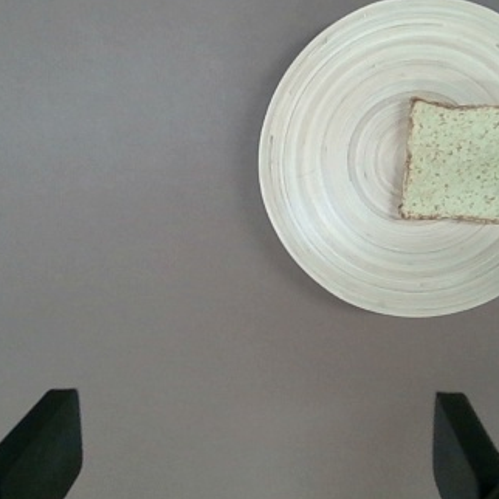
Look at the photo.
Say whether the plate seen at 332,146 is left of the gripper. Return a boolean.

false

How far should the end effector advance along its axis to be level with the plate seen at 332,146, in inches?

17.2

